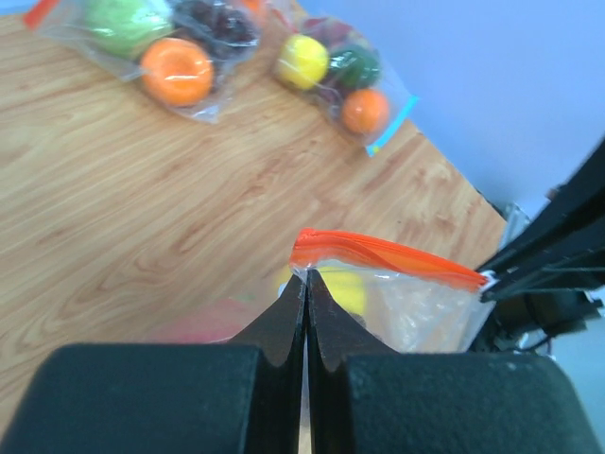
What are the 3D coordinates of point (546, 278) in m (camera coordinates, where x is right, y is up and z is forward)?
(0.145, -0.030, 0.222)

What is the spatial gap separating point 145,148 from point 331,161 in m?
0.27

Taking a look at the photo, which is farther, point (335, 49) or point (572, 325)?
point (335, 49)

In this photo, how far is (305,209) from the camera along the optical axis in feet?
1.68

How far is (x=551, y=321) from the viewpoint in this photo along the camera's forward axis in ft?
1.61

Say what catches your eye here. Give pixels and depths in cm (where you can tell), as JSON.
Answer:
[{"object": "yellow fruit", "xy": [345, 288]}, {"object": "strip", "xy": [388, 253], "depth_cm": 16.4}]

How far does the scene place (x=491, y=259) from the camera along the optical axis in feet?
0.73

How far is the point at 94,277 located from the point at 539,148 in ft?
2.55

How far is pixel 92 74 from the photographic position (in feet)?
1.46

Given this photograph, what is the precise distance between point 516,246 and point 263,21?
51.1 centimetres

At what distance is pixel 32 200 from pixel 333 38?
49.8cm

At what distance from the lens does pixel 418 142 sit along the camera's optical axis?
727 millimetres

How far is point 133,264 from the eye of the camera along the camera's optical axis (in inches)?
14.63

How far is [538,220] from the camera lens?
0.21 meters

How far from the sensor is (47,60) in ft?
1.40

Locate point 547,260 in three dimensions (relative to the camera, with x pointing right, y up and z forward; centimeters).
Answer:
(13.1, -1.7, 20.1)

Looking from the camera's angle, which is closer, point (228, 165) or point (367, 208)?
point (228, 165)

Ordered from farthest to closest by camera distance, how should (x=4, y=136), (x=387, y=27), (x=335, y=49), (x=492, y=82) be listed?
(x=387, y=27), (x=492, y=82), (x=335, y=49), (x=4, y=136)
